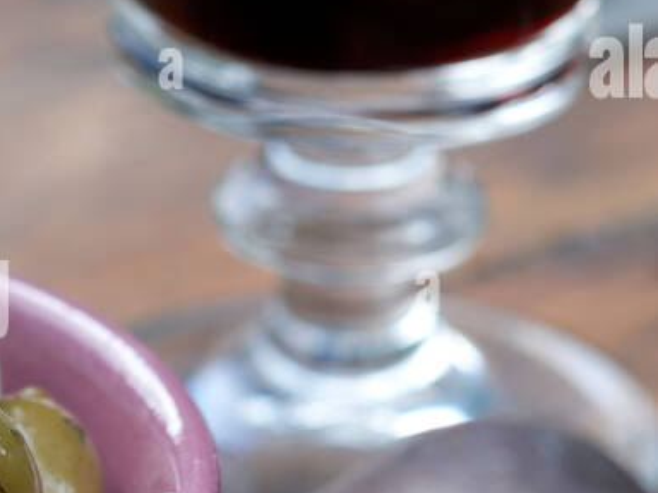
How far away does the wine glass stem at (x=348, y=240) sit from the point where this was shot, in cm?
47.9
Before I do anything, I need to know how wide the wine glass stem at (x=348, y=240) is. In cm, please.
3.1
